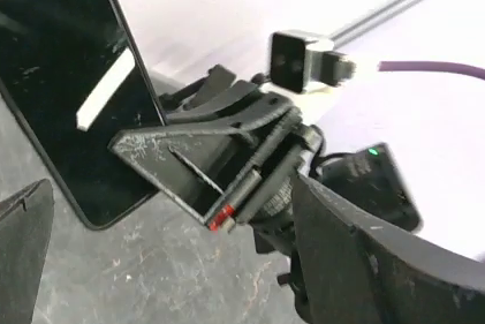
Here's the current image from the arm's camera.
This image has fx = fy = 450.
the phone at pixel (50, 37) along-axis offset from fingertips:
9.5 cm.
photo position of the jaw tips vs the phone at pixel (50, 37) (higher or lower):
Lower.
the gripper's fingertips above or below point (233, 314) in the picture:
Above.
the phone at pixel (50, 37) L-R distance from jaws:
Left: 6.1 cm.
